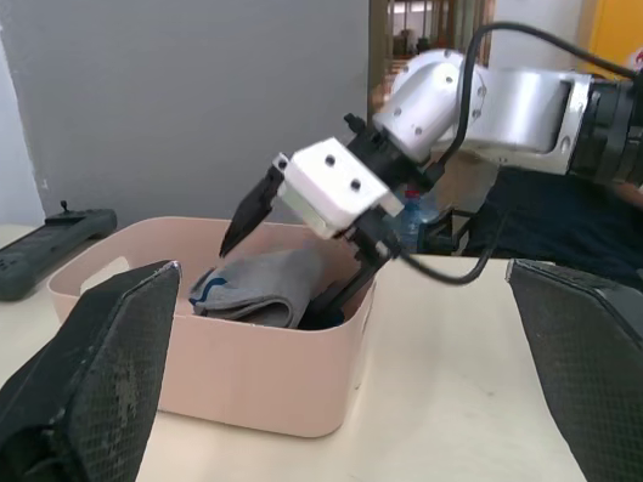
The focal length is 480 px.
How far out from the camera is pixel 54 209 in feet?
2.66

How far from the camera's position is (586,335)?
79mm

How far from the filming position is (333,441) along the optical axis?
0.33 meters

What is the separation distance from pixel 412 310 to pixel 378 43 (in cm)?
37.3

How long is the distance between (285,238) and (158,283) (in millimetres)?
357

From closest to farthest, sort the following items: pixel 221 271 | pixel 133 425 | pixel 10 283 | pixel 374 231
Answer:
pixel 133 425
pixel 374 231
pixel 221 271
pixel 10 283

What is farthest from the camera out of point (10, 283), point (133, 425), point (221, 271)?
point (10, 283)

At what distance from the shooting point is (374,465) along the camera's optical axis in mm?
314

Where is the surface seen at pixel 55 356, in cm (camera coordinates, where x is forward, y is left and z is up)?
(6.3, 3.5, -1.5)

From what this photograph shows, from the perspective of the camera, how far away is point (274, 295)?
331 millimetres

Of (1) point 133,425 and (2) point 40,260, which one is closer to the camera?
(1) point 133,425

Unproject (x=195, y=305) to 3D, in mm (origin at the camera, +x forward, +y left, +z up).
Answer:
(343, 91, -46)

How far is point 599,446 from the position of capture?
0.08 meters

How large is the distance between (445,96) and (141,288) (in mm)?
268

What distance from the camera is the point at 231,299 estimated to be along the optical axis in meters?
0.34

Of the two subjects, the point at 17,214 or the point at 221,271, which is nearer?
the point at 221,271

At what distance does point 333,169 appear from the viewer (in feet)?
0.90

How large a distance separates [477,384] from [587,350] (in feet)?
1.07

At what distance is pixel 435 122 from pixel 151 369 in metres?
0.26

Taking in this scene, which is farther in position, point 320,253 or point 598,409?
point 320,253

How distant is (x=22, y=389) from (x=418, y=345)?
397mm

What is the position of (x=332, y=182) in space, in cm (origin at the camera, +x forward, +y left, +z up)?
(26.9, -0.5, 3.2)

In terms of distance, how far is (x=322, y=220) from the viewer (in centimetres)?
27.3
